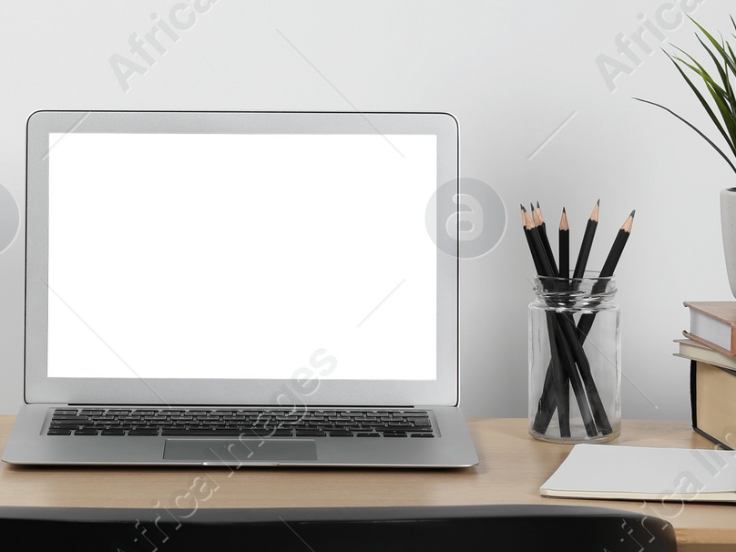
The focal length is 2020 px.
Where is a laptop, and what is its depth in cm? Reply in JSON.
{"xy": [240, 291], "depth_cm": 147.9}
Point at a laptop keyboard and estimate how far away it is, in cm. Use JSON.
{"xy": [238, 424], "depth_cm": 143.1}
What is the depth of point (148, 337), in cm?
148.0
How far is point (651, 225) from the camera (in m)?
1.640
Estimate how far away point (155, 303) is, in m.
1.480
